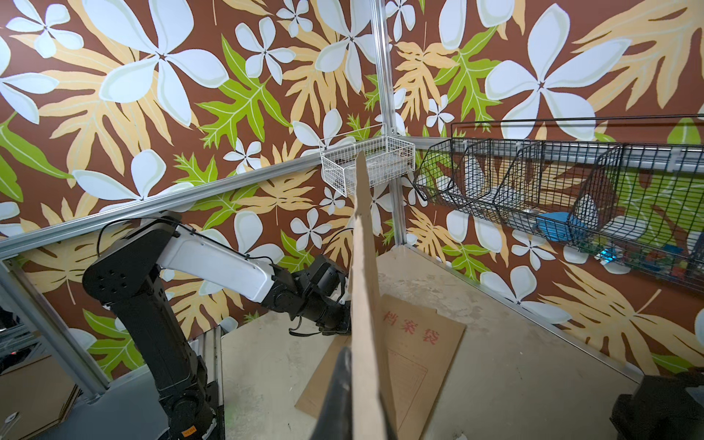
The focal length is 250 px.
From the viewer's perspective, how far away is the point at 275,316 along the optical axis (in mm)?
782

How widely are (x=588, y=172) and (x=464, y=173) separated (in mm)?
268

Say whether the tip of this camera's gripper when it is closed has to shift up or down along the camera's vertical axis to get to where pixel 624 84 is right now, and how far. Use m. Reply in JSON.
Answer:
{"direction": "up", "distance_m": 0.244}

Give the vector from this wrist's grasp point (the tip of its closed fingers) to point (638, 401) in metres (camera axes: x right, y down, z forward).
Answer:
(0.361, 0.162, 0.213)

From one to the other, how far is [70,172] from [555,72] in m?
0.989

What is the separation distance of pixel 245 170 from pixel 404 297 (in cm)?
58.4

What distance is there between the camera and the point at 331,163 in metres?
0.728

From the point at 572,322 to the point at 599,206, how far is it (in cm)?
27.3

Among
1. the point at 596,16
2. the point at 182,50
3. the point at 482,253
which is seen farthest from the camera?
the point at 482,253

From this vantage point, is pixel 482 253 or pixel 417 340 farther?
pixel 482 253

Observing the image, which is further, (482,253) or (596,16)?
(482,253)

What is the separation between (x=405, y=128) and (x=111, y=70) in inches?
30.04

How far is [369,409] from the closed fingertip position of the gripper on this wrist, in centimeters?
3.1

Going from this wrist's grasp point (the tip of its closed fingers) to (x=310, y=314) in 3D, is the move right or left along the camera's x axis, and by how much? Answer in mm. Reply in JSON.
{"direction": "left", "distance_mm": 83}

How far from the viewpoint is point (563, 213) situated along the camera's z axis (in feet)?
1.508

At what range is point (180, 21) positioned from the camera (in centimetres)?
55.2

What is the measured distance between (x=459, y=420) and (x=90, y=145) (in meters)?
0.914

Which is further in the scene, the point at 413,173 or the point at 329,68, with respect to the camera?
the point at 413,173

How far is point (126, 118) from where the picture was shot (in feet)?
1.808

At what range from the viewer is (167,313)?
1.376 feet

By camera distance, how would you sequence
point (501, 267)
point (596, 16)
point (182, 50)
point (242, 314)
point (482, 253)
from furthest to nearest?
1. point (242, 314)
2. point (482, 253)
3. point (501, 267)
4. point (182, 50)
5. point (596, 16)

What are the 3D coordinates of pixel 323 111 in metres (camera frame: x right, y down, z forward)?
(-0.085, -0.314, 0.770)

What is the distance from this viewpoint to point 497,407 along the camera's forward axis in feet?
1.509

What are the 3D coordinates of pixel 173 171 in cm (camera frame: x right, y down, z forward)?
(-44.3, -11.2, 61.9)

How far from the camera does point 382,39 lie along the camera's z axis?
0.778 m

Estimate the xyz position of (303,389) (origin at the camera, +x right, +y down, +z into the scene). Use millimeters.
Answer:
(-106, 359, 560)

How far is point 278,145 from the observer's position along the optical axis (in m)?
0.728
